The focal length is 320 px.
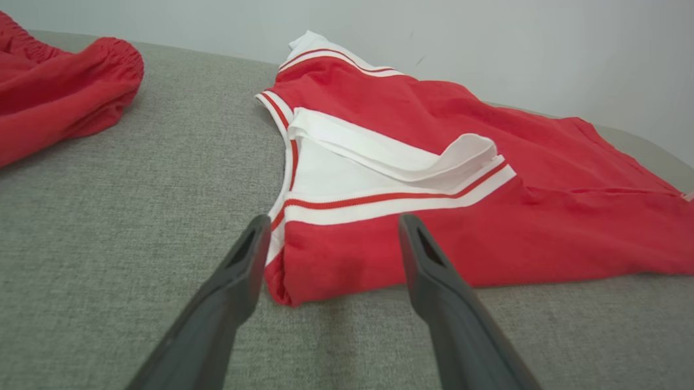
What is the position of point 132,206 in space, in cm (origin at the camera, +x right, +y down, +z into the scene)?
(-10.1, 0.5, 14.3)

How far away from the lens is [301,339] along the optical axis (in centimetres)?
12.4

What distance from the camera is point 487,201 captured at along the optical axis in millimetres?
200

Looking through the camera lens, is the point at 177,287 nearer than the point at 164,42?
Yes

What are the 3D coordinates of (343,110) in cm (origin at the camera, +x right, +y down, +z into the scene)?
(-0.3, -6.6, 24.9)

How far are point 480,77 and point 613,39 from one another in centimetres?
26.9

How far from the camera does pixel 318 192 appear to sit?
0.511ft

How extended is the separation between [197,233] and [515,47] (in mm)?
638

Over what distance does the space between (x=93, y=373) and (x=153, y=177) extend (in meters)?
0.09

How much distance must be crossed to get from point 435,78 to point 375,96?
36.3 cm

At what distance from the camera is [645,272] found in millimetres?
216

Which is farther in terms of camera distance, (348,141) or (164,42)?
(164,42)

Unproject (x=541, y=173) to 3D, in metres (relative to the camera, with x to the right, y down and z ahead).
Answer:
(0.151, -0.017, 0.257)

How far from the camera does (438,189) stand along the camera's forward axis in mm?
192

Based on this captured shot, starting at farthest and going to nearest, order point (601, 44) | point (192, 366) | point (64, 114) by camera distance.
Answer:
point (601, 44), point (64, 114), point (192, 366)

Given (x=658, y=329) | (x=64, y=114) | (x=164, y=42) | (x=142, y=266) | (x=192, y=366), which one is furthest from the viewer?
(x=164, y=42)

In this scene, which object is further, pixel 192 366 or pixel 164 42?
pixel 164 42

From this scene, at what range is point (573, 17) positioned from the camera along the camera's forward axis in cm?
56.5

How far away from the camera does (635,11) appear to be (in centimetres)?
57.9

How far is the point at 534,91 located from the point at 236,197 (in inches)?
26.78

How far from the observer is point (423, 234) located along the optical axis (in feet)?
0.31

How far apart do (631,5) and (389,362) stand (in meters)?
0.78

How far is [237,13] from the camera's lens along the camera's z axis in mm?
450
